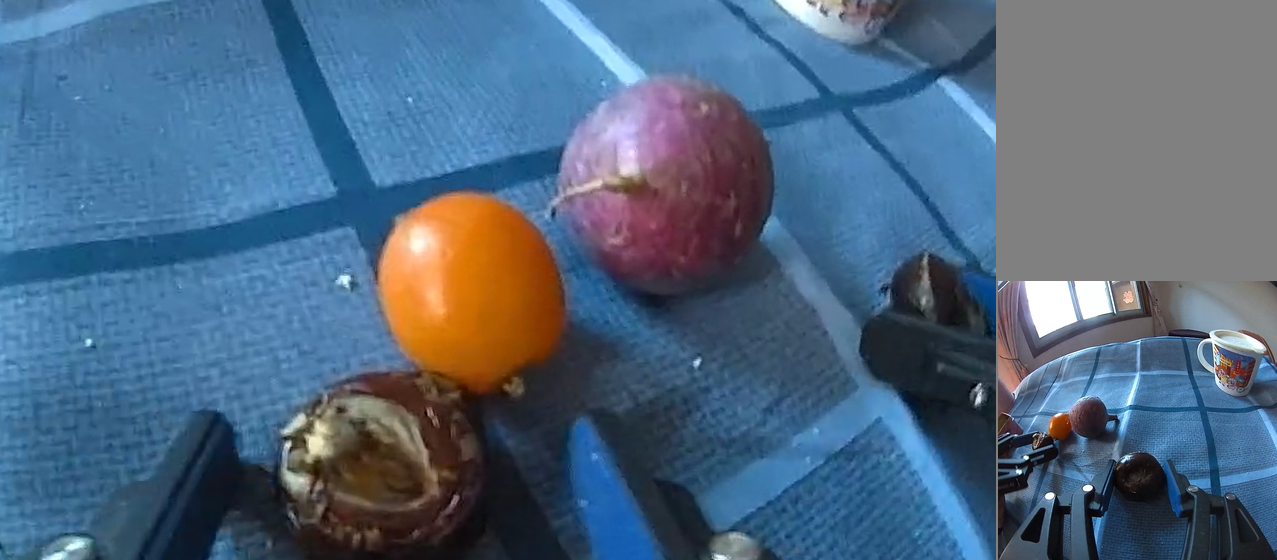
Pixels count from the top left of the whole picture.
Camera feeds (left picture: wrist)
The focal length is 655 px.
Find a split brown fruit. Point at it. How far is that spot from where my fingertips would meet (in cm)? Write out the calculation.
Where the fingertips would meet: at (400, 424), depth ≈ 13.1 cm
Split brown fruit: at (385, 492), depth ≈ 9.9 cm
Ahead = object depth - fingertip depth = 9.9 - 13.1 = -3.2 cm
Right of the fingertips ≈ -0.2 cm
Down from the fingertips ≈ 0.3 cm
Total distance = sqrt(ahead^2 + right^2 + down^2) = sqrt((-3.2)^2 + (-0.2)^2 + 0.3^2) = 3.2 cm
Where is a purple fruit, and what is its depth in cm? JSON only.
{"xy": [668, 192], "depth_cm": 12.4}
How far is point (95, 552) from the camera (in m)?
0.07
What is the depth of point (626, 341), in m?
0.14
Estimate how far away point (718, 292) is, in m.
0.15
